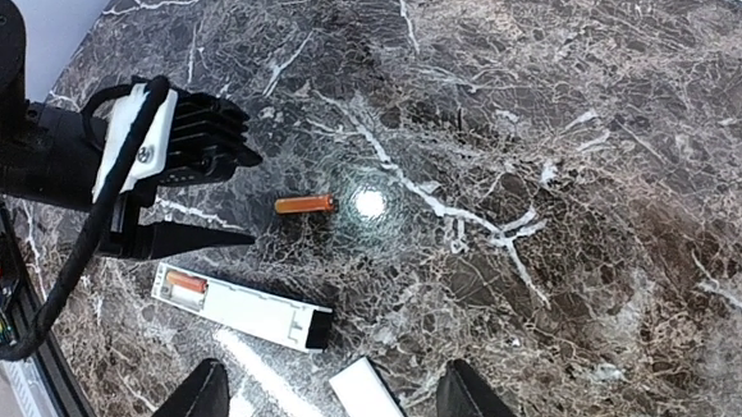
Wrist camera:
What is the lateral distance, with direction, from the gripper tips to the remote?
Left by 6.0 centimeters
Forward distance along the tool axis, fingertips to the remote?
Roughly 14.1 centimeters
